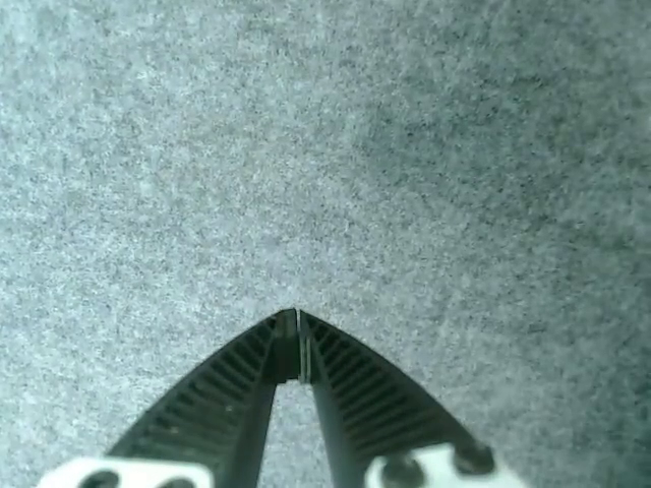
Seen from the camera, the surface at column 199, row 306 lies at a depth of 20.8 cm.
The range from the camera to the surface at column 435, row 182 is 18.6 cm.
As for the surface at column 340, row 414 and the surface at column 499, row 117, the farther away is the surface at column 499, row 117.
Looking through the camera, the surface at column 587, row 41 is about 17.1 cm away.
